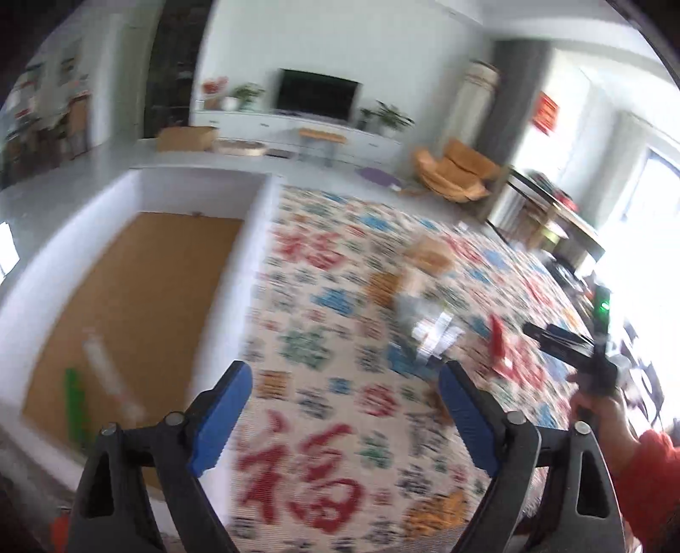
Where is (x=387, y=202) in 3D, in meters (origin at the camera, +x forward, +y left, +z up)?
(2.036, -0.359, 0.736)

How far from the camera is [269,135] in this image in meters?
2.303

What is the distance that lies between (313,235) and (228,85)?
284.8 centimetres

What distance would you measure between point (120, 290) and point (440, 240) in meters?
0.554

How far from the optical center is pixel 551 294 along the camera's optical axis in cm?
61.9

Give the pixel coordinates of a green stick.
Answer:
(77, 404)

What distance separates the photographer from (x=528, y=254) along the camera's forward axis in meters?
0.792

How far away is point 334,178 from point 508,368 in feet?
7.129

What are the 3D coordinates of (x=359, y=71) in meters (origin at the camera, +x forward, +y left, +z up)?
(2.034, -0.168, 2.326)

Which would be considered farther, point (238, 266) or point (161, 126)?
point (161, 126)

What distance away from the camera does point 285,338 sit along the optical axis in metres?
0.299

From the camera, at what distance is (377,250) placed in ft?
1.600

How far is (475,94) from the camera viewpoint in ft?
6.208

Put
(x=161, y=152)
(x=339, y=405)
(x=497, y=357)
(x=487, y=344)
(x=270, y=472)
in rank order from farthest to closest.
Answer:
(x=161, y=152) > (x=487, y=344) > (x=497, y=357) > (x=339, y=405) > (x=270, y=472)

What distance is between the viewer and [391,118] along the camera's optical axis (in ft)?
7.700

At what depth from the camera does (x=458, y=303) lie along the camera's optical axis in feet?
1.441

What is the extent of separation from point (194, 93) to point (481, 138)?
10.279 ft

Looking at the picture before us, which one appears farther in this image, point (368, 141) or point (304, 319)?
point (368, 141)

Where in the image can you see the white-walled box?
[55, 272]
